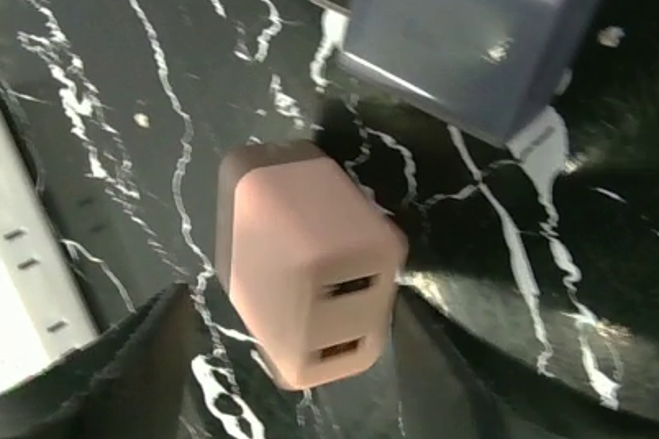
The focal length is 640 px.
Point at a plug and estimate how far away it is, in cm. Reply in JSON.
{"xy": [310, 259], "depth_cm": 12.1}
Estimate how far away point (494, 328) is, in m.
0.152
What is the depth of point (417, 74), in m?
0.106
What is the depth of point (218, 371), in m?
0.234
